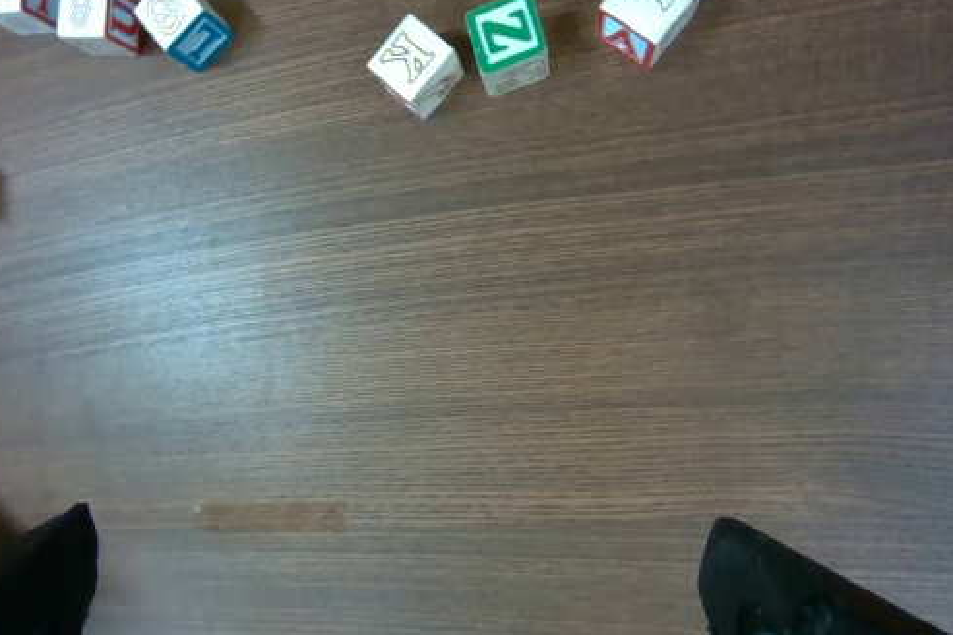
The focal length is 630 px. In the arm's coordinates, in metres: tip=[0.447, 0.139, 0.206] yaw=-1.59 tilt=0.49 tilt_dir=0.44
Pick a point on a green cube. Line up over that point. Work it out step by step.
Green cube: at (506, 22)
Where the gripper would land: (502, 395)
Gap right in the picture: about 0.004 m
Gap up in the picture: about 0.164 m
Picture right, in the arm's axes = (cos(yaw), sin(yaw)) = (cos(-1.59), sin(-1.59)) = (-0.019, -1.000)
Picture up, in the arm's axes = (-sin(yaw), cos(yaw)) = (1.000, -0.019)
Move = gap right * picture right + gap up * picture up = 0.004 * (-0.019, -1.000) + 0.164 * (1.000, -0.019) = (0.164, -0.007) m
Goal = tip + move = (0.447, 0.139) + (0.164, -0.007) = (0.611, 0.132) m
Length of the move = sqrt(0.164^2 + (-0.007)^2) = 0.164 m
Lined up before moving (within 0.02 m)? 0.164 >= 0.02, so no
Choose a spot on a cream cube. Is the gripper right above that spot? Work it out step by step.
Cream cube: at (415, 64)
Where the gripper would land: (502, 395)
Gap right in the picture: about -0.037 m
Gap up in the picture: about 0.149 m
Picture right, in the arm's axes = (cos(yaw), sin(yaw)) = (cos(-1.59), sin(-1.59)) = (-0.019, -1.000)
Picture up, in the arm's axes = (-sin(yaw), cos(yaw)) = (1.000, -0.019)
Move = gap right * picture right + gap up * picture up = -0.037 * (-0.019, -1.000) + 0.149 * (1.000, -0.019) = (0.150, 0.034) m
Goal = tip + move = (0.447, 0.139) + (0.150, 0.034) = (0.597, 0.173) m
Length of the move = sqrt(0.150^2 + 0.034^2) = 0.154 m
Lined up (within 0.02 m)? 0.154 >= 0.02, so no
